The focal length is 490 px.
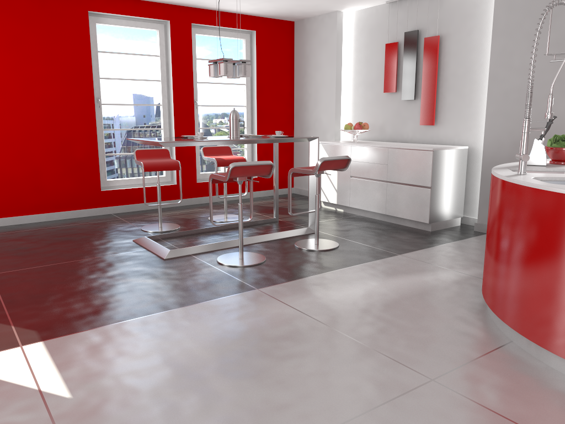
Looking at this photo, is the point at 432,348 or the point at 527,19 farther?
the point at 527,19

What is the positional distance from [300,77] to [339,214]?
2447 millimetres

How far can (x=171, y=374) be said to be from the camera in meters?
2.33

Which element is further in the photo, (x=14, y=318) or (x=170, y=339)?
(x=14, y=318)

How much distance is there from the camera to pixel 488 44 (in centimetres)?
512

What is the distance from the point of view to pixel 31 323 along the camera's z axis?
2.90 meters

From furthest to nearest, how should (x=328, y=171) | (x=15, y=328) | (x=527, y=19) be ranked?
(x=328, y=171), (x=527, y=19), (x=15, y=328)

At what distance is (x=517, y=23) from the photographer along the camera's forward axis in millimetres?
4639

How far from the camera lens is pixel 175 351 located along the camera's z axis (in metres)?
2.55

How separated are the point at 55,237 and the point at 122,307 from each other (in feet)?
7.34

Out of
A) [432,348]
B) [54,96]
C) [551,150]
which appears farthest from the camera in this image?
[54,96]

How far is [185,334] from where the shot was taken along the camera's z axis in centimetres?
276

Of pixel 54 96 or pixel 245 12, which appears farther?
pixel 245 12

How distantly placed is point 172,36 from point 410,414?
18.4ft

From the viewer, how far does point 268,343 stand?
265 cm

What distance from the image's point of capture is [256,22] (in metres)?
6.96

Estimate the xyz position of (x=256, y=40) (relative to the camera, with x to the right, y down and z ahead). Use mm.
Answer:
(-368, -2462, 7009)

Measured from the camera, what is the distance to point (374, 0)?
6.03 meters

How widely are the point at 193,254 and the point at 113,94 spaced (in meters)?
2.86

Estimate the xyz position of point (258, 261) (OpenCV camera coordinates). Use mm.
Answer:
(-200, 417, 4087)

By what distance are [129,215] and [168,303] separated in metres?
3.15

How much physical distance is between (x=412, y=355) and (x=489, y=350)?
0.42m

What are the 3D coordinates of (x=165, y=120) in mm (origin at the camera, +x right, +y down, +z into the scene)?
(-1560, -1215, 6511)
